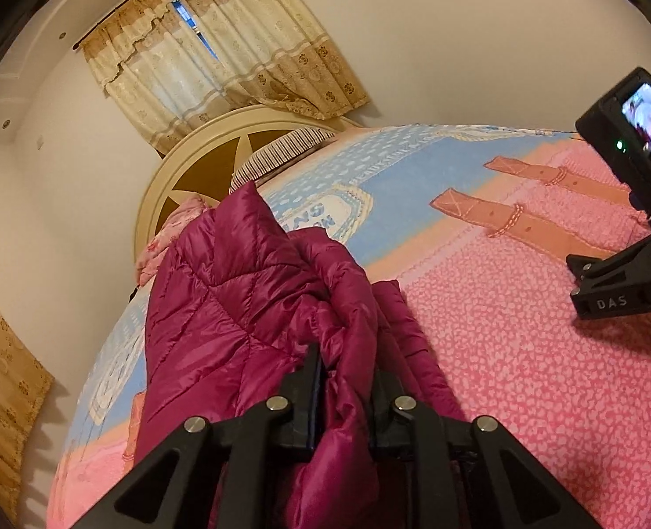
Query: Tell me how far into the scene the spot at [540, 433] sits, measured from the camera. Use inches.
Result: The spot at [540, 433] sits about 3.4 in away.
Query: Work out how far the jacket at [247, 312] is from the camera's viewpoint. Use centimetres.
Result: It's about 16.2 cm away.
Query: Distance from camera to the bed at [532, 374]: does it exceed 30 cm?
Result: No
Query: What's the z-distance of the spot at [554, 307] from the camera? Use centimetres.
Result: The camera is 13.5 cm from the spot at [554, 307].
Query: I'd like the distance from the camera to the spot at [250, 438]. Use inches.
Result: About 2.2 in from the camera.
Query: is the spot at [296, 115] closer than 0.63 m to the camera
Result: No
